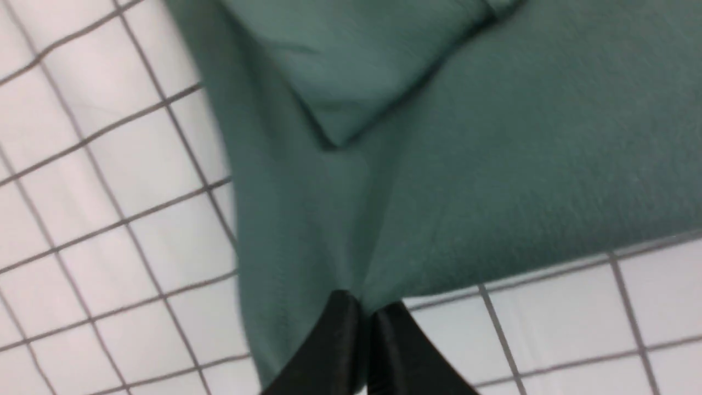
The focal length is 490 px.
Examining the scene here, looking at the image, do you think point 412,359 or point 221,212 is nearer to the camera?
point 412,359

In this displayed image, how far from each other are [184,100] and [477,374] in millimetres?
171

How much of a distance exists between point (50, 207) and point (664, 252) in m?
0.269

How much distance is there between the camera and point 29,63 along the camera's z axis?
8.74 inches

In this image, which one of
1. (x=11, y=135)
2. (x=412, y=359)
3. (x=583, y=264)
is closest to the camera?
(x=412, y=359)

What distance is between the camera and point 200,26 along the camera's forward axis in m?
0.192

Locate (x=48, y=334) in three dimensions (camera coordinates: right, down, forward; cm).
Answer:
(-16.2, 7.0, 26.4)

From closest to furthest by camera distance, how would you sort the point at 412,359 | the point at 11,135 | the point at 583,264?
the point at 412,359 < the point at 583,264 < the point at 11,135

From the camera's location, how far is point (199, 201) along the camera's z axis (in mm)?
220

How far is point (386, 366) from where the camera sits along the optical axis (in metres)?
0.085

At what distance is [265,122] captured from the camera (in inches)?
7.74

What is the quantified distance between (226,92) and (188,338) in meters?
0.123

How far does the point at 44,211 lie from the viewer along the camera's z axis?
0.797 ft

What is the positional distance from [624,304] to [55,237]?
25.9 centimetres

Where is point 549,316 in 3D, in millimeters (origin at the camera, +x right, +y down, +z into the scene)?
(80, 46, 202)

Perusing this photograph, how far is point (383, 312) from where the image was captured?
10.2 cm

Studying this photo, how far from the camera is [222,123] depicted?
0.649 feet

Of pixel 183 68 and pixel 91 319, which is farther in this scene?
pixel 91 319

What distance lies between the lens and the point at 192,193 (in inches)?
8.68

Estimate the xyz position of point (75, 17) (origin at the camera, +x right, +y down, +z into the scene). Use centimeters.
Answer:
(-11.7, -7.8, 21.0)

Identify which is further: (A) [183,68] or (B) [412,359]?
(A) [183,68]

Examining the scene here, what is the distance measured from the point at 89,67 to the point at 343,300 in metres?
0.174

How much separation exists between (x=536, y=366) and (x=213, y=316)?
146 millimetres
